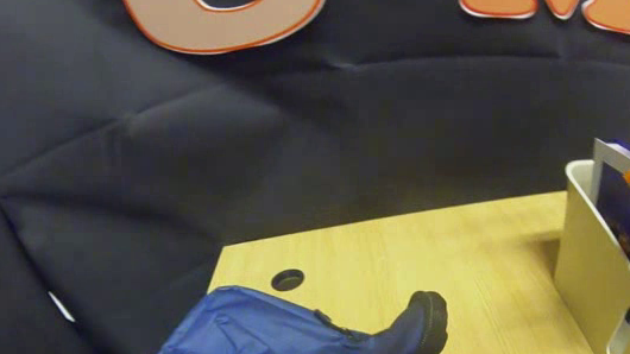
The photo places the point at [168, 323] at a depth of seventy-two centimetres.
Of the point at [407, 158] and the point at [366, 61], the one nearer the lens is the point at [366, 61].
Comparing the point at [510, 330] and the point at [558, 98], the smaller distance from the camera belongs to the point at [510, 330].
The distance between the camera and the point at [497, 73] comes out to fifty-four centimetres.
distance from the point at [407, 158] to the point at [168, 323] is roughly sixty-two centimetres
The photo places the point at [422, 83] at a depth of fifty-six centimetres.
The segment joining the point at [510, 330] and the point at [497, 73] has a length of forty-three centimetres.
